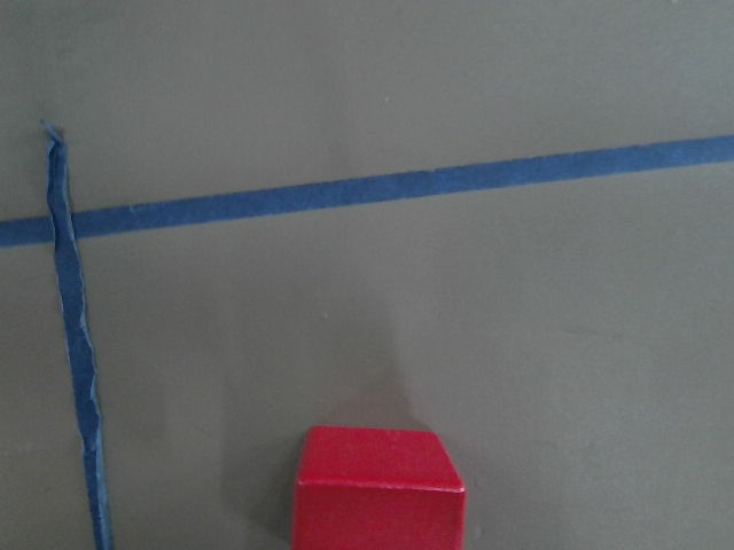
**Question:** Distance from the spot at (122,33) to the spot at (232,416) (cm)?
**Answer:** 14.9

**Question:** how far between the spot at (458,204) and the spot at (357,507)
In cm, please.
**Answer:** 11.3

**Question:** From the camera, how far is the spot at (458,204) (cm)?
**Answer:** 20.4

